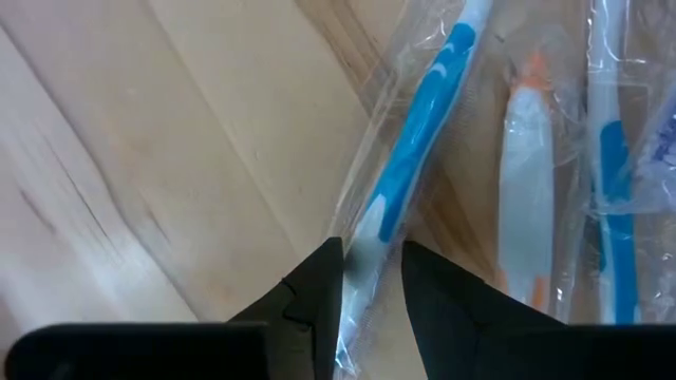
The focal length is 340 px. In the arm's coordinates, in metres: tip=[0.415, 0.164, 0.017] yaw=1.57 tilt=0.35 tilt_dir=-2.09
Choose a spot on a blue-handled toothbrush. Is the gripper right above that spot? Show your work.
Blue-handled toothbrush: pixel (407, 181)
Where the gripper would land: (372, 252)
Error right in the image ~ 0.011 m
Error up in the image ~ 0.025 m
Image right, in the arm's axes = (cos(yaw), sin(yaw)) = (cos(1.57), sin(1.57)) = (0.001, 1.000)
Image up, in the arm's axes = (-sin(yaw), cos(yaw)) = (-1.000, 0.001)
Move = error right * image right + error up * image up = 0.011 * (0.001, 1.000) + 0.025 * (-1.000, 0.001) = (-0.025, 0.011) m
New position = tip + move = (0.415, 0.164) + (-0.025, 0.011) = (0.390, 0.175) m
Distance to move = sqrt((-0.025)**2 + 0.011**2) = 0.027 m
Lined up (within 0.02 m)? 0.027 >= 0.02, so no
